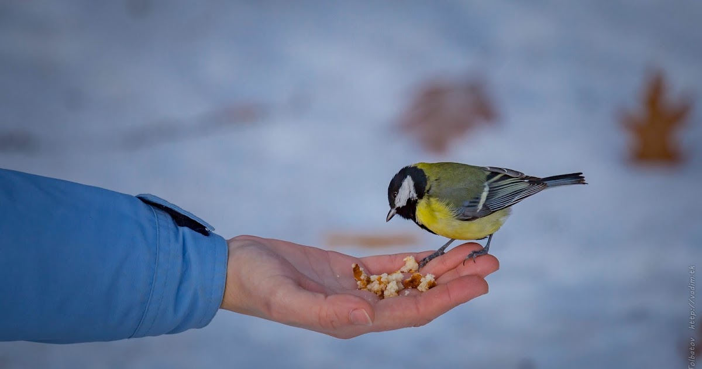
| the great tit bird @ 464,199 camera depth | 29 inches |
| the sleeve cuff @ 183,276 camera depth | 24 inches |
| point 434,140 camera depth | 36 inches |
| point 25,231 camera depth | 22 inches |
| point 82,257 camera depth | 22 inches |
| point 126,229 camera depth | 23 inches |
